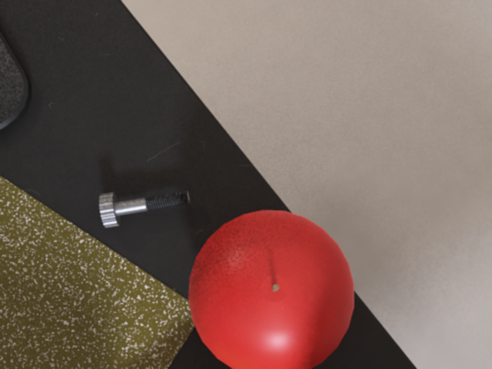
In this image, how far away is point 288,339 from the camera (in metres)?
0.257

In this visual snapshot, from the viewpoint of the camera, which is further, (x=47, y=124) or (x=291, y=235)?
(x=47, y=124)

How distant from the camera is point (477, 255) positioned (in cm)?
118.6

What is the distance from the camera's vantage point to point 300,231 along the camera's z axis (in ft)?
0.893

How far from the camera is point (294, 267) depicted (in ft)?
0.852

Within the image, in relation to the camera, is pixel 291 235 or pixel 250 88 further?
pixel 250 88

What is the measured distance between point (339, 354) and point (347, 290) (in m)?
0.068

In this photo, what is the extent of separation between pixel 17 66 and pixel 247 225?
0.180 metres

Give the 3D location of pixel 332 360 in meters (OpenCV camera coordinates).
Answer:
(0.048, 0.097, 0.322)

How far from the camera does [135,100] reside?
0.356m

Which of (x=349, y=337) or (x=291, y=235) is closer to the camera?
(x=291, y=235)

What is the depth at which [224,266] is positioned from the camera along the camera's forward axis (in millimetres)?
265

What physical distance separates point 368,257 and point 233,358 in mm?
954

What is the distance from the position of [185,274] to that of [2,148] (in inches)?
5.24

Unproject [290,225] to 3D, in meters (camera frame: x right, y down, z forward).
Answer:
(0.021, 0.019, 0.274)

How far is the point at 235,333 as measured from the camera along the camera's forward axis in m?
0.259

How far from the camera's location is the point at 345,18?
1302 mm
